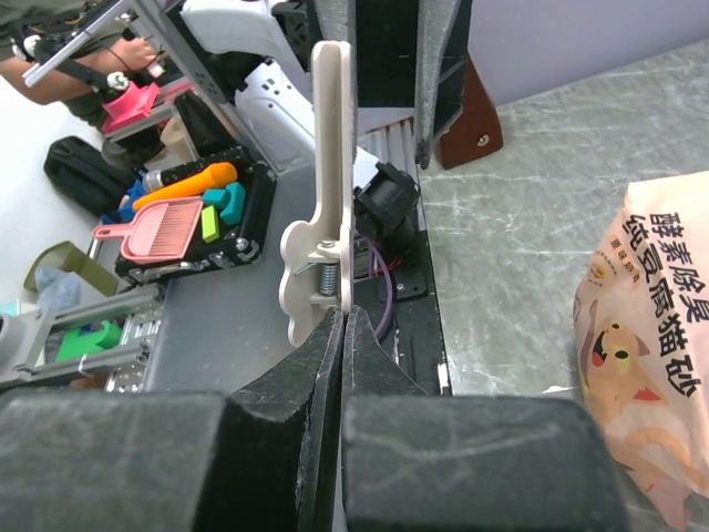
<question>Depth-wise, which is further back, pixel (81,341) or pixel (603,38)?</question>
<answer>Pixel (81,341)</answer>
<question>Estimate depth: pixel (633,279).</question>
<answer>37.3 centimetres</answer>
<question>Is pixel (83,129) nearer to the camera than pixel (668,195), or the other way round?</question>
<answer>Pixel (668,195)</answer>
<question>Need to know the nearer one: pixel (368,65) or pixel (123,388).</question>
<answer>Pixel (368,65)</answer>
